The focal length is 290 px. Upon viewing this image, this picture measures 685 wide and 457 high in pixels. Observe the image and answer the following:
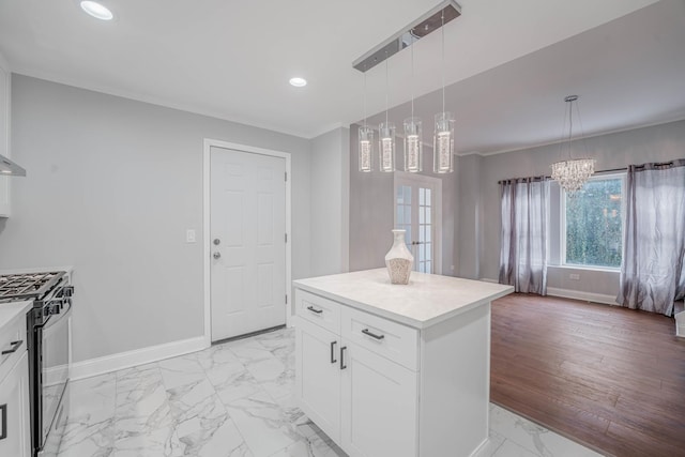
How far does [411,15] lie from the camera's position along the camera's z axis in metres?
1.66

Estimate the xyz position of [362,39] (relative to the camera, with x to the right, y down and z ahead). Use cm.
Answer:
(13, -121, 188)

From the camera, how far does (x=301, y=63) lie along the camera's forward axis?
2.16m

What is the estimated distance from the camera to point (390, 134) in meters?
1.81

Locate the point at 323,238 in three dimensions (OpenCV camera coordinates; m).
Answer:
(-0.23, 0.12, 3.57)

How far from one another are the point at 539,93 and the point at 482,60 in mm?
1303

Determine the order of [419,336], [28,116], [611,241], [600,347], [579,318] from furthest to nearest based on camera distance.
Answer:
[611,241], [579,318], [600,347], [28,116], [419,336]

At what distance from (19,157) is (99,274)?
102 cm

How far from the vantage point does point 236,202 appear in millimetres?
3193

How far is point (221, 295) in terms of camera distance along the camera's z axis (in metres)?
3.11

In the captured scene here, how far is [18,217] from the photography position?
2.19m

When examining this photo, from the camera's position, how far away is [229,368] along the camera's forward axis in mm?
2590

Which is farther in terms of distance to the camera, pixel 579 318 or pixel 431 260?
pixel 431 260

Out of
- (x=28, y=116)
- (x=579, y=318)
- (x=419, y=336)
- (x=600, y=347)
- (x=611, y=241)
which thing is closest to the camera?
(x=419, y=336)

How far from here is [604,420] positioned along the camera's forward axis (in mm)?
1898

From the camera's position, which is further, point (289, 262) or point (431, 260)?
point (431, 260)

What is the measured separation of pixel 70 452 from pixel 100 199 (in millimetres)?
1791

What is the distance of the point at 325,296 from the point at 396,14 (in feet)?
5.35

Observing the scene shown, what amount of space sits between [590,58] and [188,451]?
391 centimetres

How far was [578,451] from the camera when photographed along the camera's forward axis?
164cm

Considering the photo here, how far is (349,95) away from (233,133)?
1333 mm

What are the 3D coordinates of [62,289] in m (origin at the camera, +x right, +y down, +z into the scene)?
(-1.64, 0.36, 1.73)

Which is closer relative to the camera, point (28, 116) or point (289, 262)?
point (28, 116)
